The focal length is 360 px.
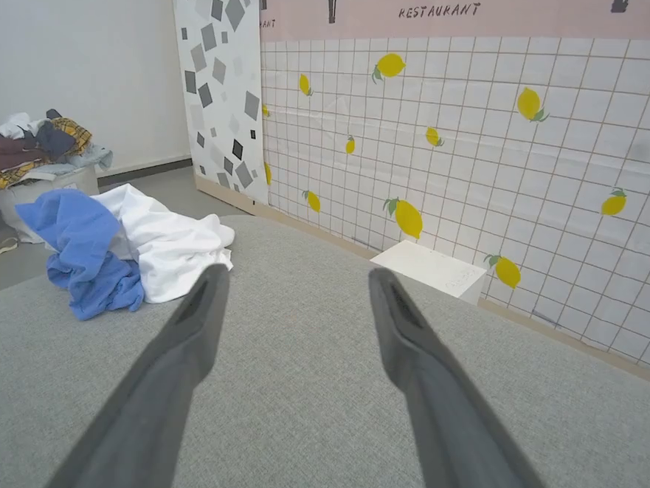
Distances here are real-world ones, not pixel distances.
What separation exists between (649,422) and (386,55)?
819 mm

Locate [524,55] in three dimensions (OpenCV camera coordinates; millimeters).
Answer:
(363, -345, 690)

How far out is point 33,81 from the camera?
1.370m

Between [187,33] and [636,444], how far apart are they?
158.9 cm

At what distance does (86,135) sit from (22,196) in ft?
0.965

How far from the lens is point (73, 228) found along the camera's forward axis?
1.069 feet

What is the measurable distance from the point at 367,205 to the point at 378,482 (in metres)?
0.871

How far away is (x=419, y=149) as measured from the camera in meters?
0.885

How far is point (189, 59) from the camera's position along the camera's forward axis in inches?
53.24

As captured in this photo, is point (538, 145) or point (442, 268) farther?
point (442, 268)

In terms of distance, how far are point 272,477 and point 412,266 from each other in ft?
2.335

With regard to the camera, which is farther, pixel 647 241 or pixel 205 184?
pixel 205 184

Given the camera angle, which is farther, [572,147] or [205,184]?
[205,184]

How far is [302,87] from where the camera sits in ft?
3.449

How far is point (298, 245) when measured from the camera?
496 mm

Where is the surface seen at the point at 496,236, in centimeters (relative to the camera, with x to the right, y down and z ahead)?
(37.5, -1.6, 83.8)

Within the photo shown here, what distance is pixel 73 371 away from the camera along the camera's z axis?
0.274 m

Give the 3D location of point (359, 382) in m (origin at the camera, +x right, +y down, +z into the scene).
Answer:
(0.026, 0.104, 0.279)

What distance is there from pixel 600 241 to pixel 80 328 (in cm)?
84.1

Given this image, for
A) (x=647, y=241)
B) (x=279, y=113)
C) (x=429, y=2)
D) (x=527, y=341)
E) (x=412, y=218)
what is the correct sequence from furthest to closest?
1. (x=279, y=113)
2. (x=412, y=218)
3. (x=429, y=2)
4. (x=647, y=241)
5. (x=527, y=341)

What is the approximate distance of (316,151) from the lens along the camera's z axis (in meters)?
1.101

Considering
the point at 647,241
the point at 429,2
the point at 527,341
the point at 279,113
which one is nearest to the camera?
the point at 527,341

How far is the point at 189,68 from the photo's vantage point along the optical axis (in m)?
1.380
